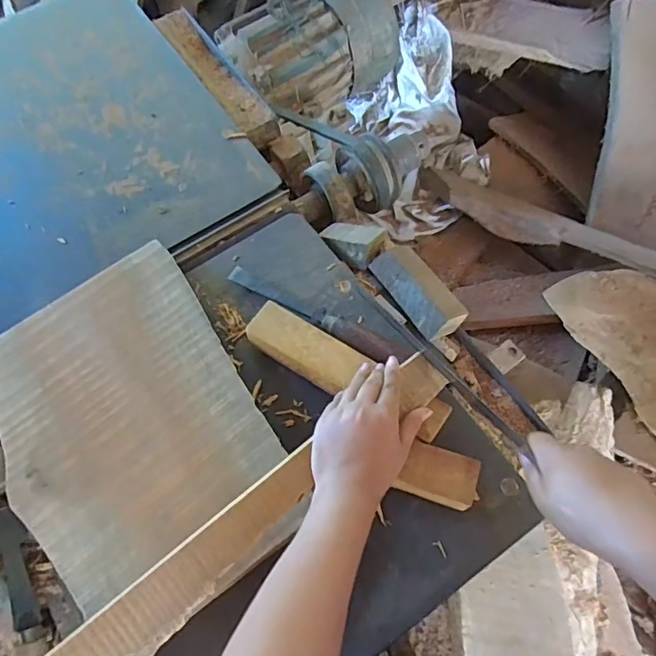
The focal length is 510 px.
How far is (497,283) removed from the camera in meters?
1.162

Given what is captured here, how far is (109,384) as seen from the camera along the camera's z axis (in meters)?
0.538

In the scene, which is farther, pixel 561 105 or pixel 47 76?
pixel 561 105

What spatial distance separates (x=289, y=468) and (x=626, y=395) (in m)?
0.737

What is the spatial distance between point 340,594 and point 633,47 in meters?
1.165

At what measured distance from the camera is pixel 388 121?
1.400 metres

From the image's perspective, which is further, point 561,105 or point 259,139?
point 561,105

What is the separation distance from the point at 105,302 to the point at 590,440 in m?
0.751

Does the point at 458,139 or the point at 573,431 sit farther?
the point at 458,139

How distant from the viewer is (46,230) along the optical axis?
25.70 inches

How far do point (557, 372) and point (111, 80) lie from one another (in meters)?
0.958

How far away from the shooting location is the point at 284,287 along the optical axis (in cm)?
60.0

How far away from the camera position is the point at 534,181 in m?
1.253

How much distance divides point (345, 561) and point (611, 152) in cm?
109.4

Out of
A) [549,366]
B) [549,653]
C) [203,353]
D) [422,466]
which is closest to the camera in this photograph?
[422,466]

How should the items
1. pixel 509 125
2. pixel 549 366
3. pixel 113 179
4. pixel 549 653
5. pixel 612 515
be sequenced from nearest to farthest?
pixel 612 515 → pixel 113 179 → pixel 549 653 → pixel 549 366 → pixel 509 125

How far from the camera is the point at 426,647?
1.062m

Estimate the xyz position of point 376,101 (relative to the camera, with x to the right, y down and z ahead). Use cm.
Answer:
(12.5, -58.6, 136.5)

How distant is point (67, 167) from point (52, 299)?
20.1cm

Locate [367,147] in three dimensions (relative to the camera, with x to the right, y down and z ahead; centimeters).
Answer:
(5.2, -23.4, 68.2)

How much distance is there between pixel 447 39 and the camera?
1.301 m

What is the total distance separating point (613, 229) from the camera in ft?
3.785

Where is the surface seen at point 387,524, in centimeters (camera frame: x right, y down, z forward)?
(5.8, 19.0, 48.8)
